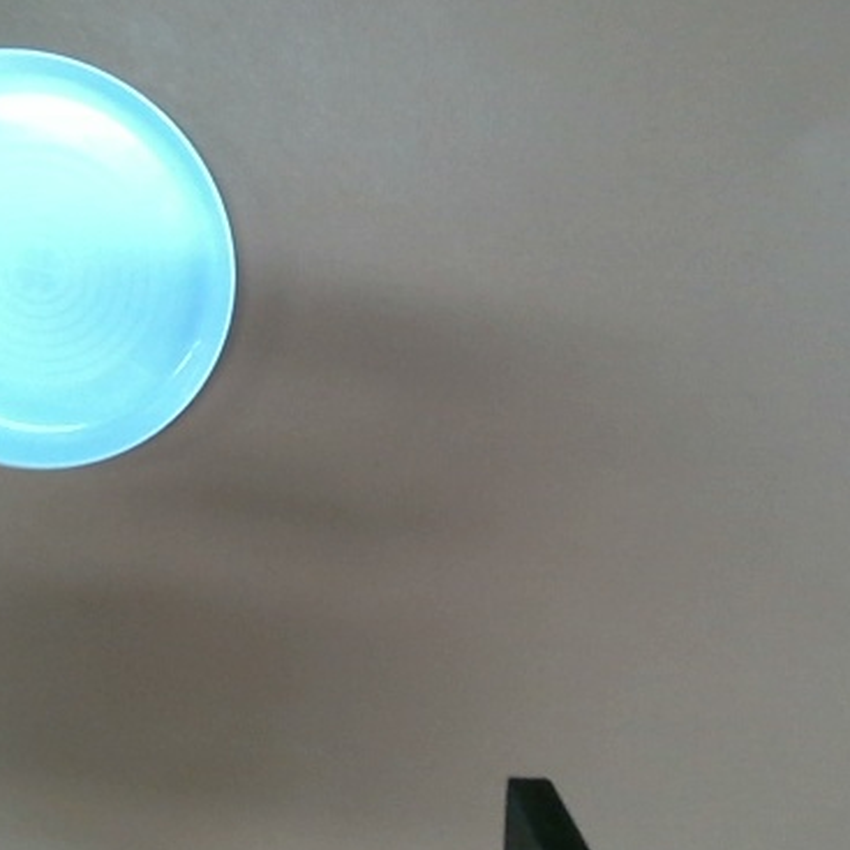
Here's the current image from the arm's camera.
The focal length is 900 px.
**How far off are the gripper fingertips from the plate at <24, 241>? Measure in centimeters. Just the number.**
31.9

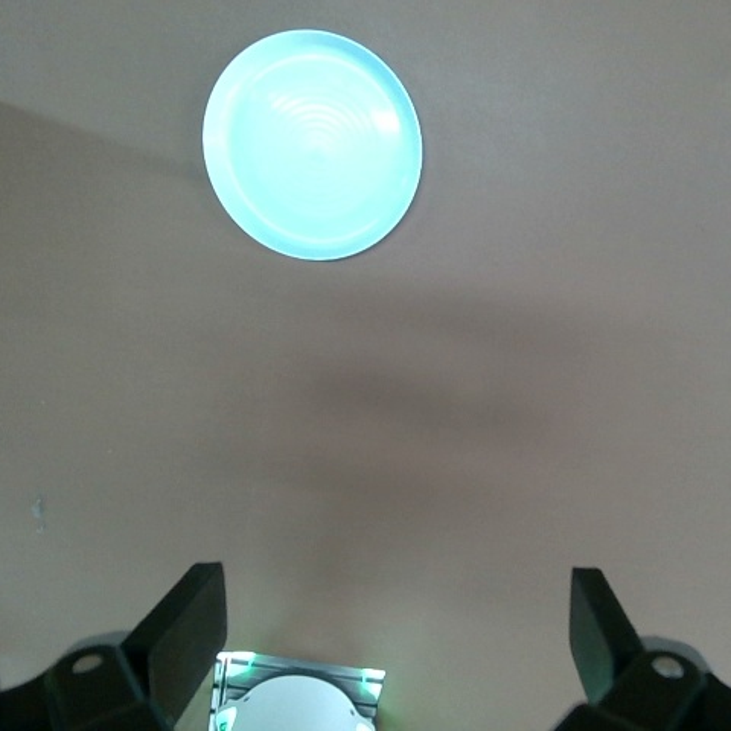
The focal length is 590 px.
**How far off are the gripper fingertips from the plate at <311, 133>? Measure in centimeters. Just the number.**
44.8

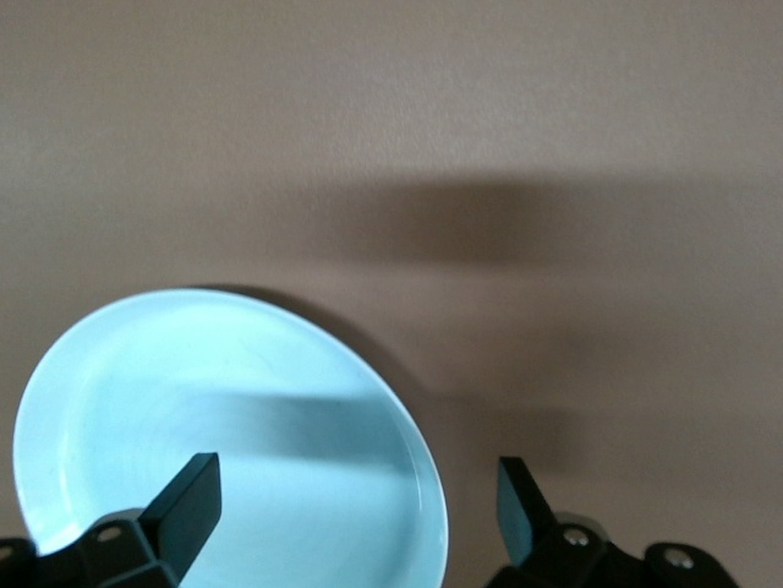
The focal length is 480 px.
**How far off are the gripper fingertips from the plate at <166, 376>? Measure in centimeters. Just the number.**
9.3

